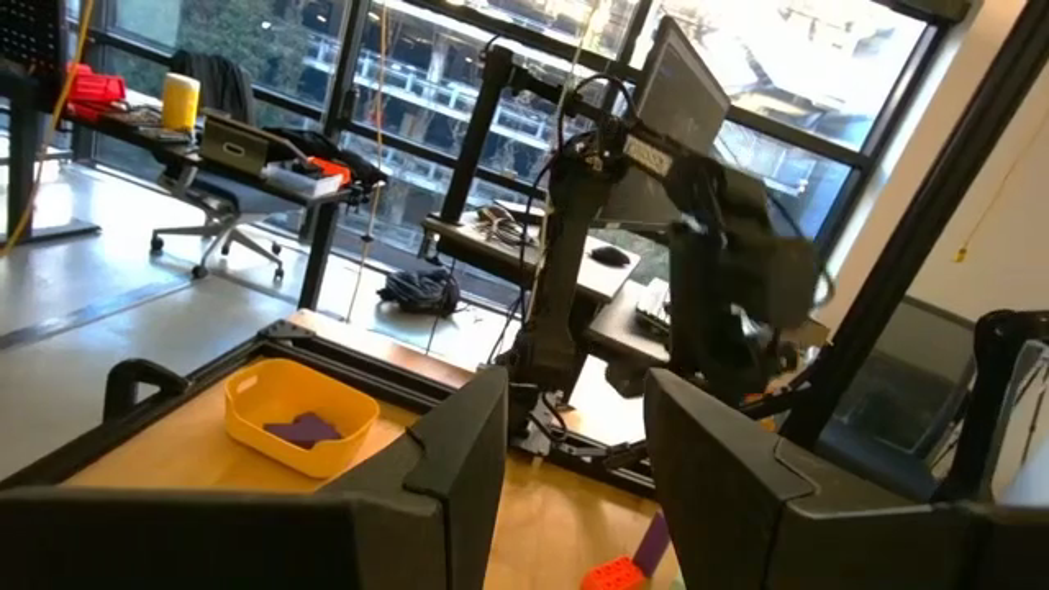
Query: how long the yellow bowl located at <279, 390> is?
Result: Around 6.6in, longest side.
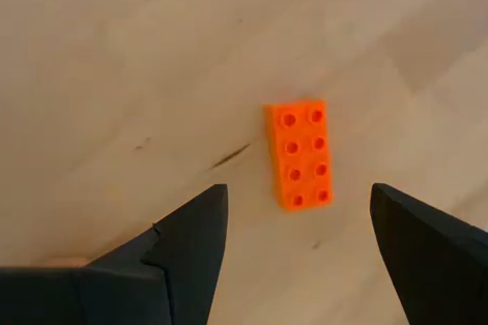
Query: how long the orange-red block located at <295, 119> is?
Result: Around 2.7in, longest side.
